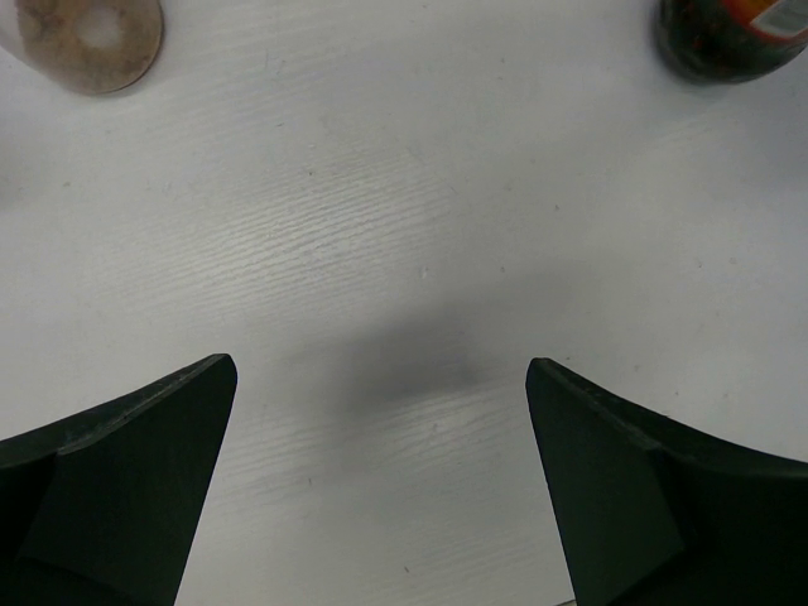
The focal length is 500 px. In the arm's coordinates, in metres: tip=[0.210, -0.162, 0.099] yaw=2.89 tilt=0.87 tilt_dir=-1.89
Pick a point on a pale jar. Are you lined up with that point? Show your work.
Pale jar: at (89, 38)
Spot straight below the gripper: (373, 343)
Offset right in the picture ≈ -0.121 m
Offset up in the picture ≈ 0.131 m
Picture right, in the arm's axes = (cos(yaw), sin(yaw)) = (cos(2.89), sin(2.89)) = (-0.969, 0.249)
Picture up, in the arm's axes = (-sin(yaw), cos(yaw)) = (-0.249, -0.969)
Move = offset right · picture right + offset up · picture up = -0.121 · (-0.969, 0.249) + 0.131 · (-0.249, -0.969) = (0.085, -0.157) m
New position = tip + move = (0.210, -0.162) + (0.085, -0.157) = (0.295, -0.319) m
Length of the move = √(0.085² + (-0.157)²) = 0.179 m
Lined up (within 0.02 m)? 0.179 ≥ 0.02, so no
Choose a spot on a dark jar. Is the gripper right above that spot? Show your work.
Dark jar: at (732, 32)
Spot straight below the gripper: (373, 343)
Offset right in the picture ≈ 0.144 m
Offset up in the picture ≈ 0.130 m
Picture right, in the arm's axes = (cos(yaw), sin(yaw)) = (cos(2.89), sin(2.89)) = (-0.969, 0.249)
Picture up, in the arm's axes = (-sin(yaw), cos(yaw)) = (-0.249, -0.969)
Move = offset right · picture right + offset up · picture up = 0.144 · (-0.969, 0.249) + 0.130 · (-0.249, -0.969) = (-0.172, -0.090) m
New position = tip + move = (0.210, -0.162) + (-0.172, -0.090) = (0.038, -0.252) m
Length of the move = √((-0.172)² + (-0.090)²) = 0.194 m
Lined up (within 0.02 m)? 0.194 ≥ 0.02, so no
